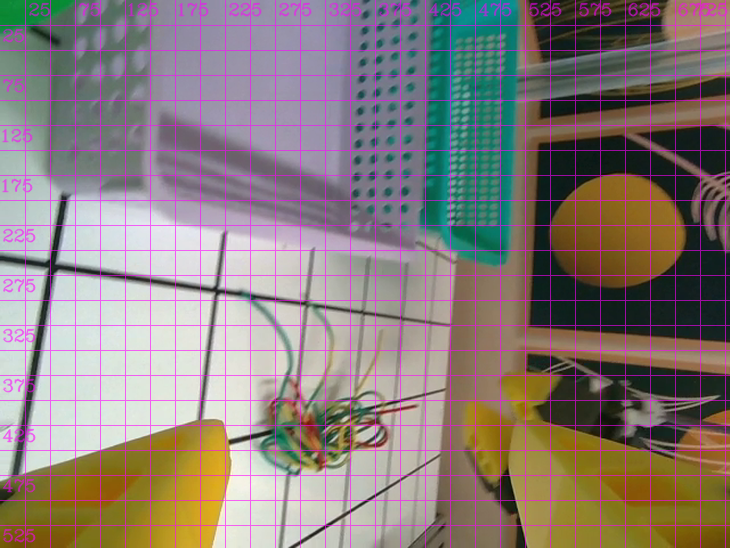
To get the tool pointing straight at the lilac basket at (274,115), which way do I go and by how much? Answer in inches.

left 2.7 inches / up 1.2 inches

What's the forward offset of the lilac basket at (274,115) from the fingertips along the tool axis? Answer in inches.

about 10.8 inches

